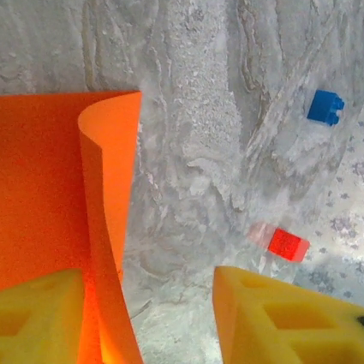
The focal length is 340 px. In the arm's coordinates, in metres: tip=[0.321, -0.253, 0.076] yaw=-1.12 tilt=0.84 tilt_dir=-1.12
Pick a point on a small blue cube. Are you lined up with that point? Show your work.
Small blue cube: at (325, 107)
Where the gripper would land if it went straight down: (93, 249)
Gap right in the image: about 0.324 m
Gap up in the image: about -0.031 m, ignoring height (the point only appears above the landing spot because of the viewpoint)
Image right, in the arm's axes = (cos(yaw), sin(yaw)) = (cos(-1.12), sin(-1.12)) = (0.436, -0.900)
Image up, in the arm's axes = (-sin(yaw), cos(yaw)) = (0.900, 0.436)
Move = gap right * image right + gap up * image up = 0.324 * (0.436, -0.900) + (-0.031) * (0.900, 0.436) = (0.113, -0.305) m
Target = tip + move = (0.321, -0.253) + (0.113, -0.305) = (0.434, -0.558) m
Distance to move = sqrt(0.113^2 + (-0.305)^2) = 0.325 m
Lined up (within 0.02 m)? 0.325 >= 0.02, so no
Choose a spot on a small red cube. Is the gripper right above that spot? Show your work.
Small red cube: at (280, 242)
Where the gripper would land if it went straight down: (93, 249)
Gap right in the image: about 0.292 m
Gap up in the image: about -0.191 m, ignoring height (the point only appears above the landing spot because of the viewpoint)
Image right, in the arm's axes = (cos(yaw), sin(yaw)) = (cos(-1.12), sin(-1.12)) = (0.436, -0.900)
Image up, in the arm's axes = (-sin(yaw), cos(yaw)) = (0.900, 0.436)
Move = gap right * image right + gap up * image up = 0.292 * (0.436, -0.900) + (-0.191) * (0.900, 0.436) = (-0.045, -0.346) m
Target = tip + move = (0.321, -0.253) + (-0.045, -0.346) = (0.276, -0.599) m
Distance to move = sqrt((-0.045)^2 + (-0.346)^2) = 0.349 m
Lined up (within 0.02 m)? 0.349 >= 0.02, so no
